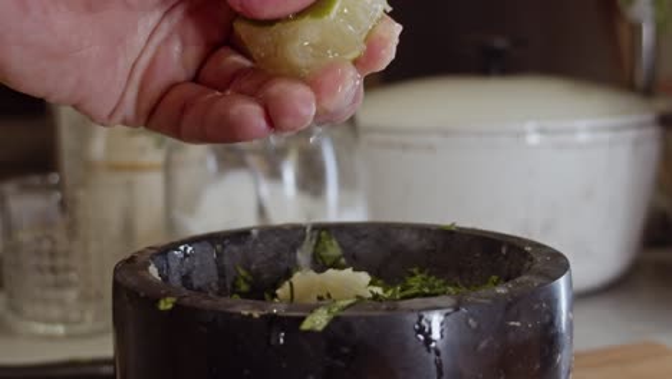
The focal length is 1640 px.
**Question:** From this vantage point, how far off is the white pot lid? Reply in plain English.
**Answer:** The z-distance from the camera to the white pot lid is 1.34m.

**Question:** At what distance from the camera does the white pot appear? Reply in plain English.
**Answer:** The image puts the white pot at a depth of 1.32m.

**Question:** Please tell me how long the white pot lid is. Reply in plain English.
**Answer:** Taking its longest dimension, the white pot lid measures about 0.24m.

**Question:** How far off is the white pot seen at x=517, y=162 from the white pot lid seen at x=500, y=106? Reply in plain English.
**Answer:** The straight-line distance between the white pot lid seen at x=500, y=106 and the white pot seen at x=517, y=162 is 0.05m.

